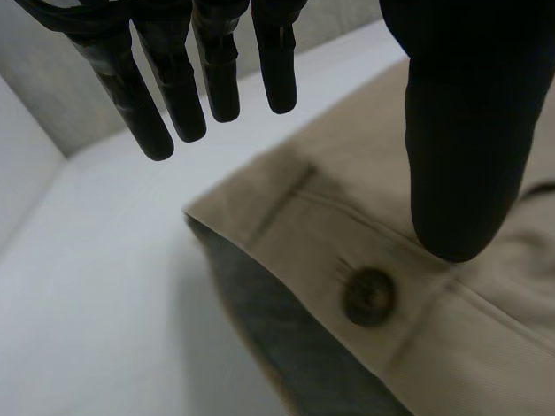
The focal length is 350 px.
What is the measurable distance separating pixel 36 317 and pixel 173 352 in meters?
0.156

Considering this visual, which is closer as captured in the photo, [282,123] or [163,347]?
[163,347]

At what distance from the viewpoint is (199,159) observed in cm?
43.2

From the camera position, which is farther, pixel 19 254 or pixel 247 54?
pixel 247 54

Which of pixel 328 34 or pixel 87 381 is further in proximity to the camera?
pixel 328 34

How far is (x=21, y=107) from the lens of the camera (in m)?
0.553

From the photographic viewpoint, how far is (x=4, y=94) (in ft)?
1.740

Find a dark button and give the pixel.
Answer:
(367,296)

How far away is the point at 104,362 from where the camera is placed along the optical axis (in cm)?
23.9

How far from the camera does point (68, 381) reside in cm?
23.5

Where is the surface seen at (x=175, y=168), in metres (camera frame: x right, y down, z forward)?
(-0.126, -0.049, 0.433)

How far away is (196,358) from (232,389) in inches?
1.37

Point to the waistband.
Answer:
(302, 203)

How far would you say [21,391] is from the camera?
24.1cm

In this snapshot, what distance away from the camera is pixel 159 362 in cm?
22.5

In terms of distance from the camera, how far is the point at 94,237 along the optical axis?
369 mm

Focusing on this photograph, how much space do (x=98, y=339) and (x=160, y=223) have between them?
0.407 feet

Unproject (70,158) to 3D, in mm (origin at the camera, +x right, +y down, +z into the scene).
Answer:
(-362, -86, 607)
